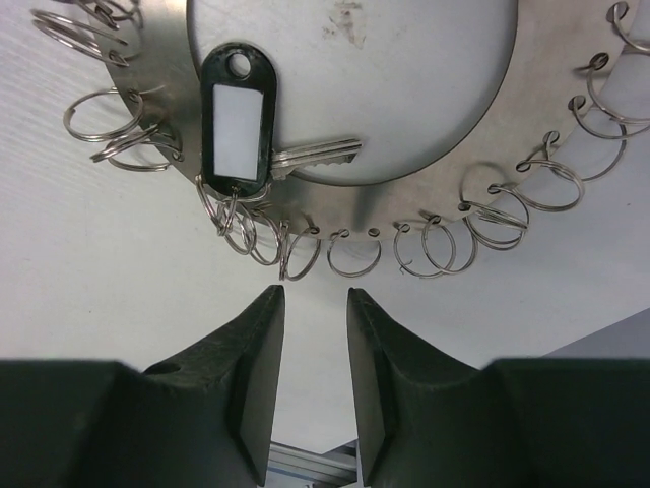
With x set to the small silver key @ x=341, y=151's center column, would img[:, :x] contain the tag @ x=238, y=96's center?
Yes.

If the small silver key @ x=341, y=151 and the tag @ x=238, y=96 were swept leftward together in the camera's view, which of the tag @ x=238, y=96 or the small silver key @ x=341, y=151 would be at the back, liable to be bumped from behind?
The small silver key.

